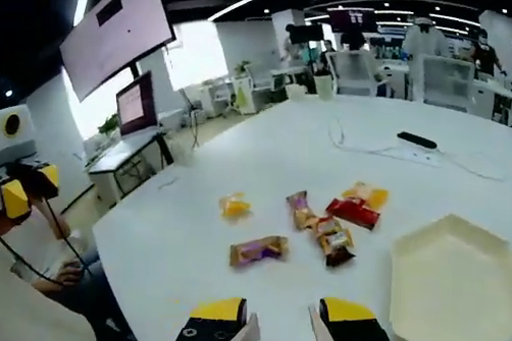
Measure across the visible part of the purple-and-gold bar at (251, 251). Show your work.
Actual span ~ 8.0 cm
Opposite edges: (230, 256), (287, 245)
Span in pixels = sqrt((287 - 230)**2 + (256 - 245)**2) = 58 px
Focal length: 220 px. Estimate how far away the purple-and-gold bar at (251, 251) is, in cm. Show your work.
Distance = focal length * actual span / span in pixels = 220 * 8.0 / 58 = 30.3 cm
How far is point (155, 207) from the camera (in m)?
0.457
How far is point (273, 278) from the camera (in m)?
0.263
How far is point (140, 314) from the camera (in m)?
0.233
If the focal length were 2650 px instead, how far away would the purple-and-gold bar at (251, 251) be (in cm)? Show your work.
Distance = focal length * actual span / span in pixels = 2650 * 8.0 / 58 = 365.5 cm
